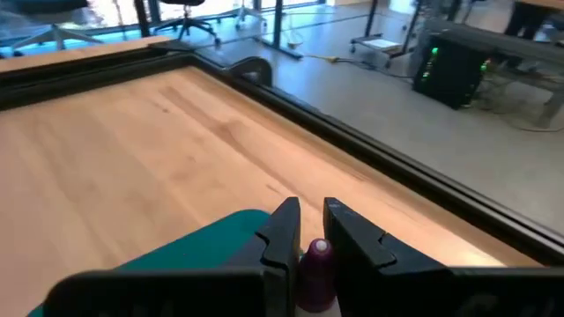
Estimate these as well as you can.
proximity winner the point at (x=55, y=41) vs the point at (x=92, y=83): point at (x=92, y=83)
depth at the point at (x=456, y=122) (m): 2.22
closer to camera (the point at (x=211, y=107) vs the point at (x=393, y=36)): point at (x=211, y=107)
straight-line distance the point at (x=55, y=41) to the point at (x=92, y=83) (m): 2.89
